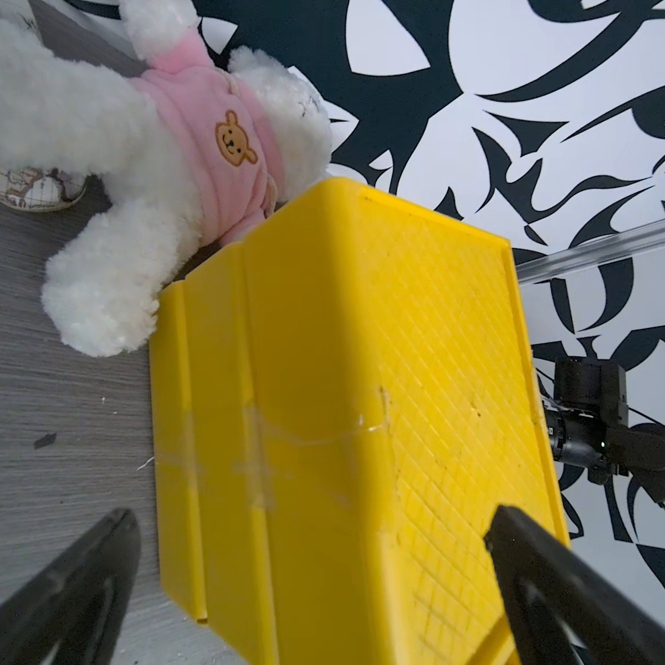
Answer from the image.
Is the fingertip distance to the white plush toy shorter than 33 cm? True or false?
true
